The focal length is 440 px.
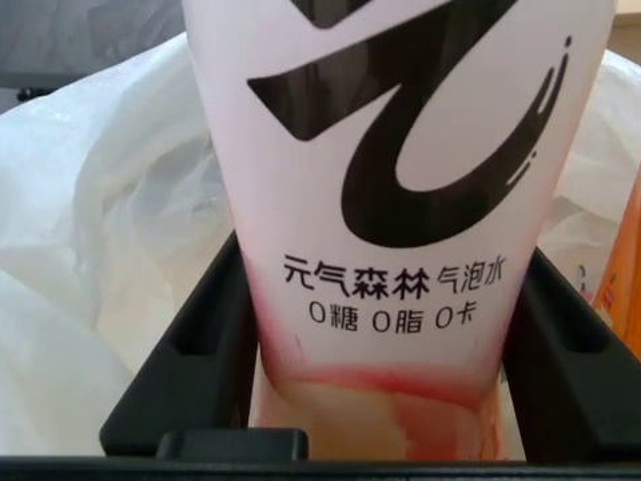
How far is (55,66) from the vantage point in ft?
1.656

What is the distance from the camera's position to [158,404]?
0.070 meters

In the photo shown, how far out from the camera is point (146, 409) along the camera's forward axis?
69mm

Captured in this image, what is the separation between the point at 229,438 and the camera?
2.44 inches

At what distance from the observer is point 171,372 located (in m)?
0.076
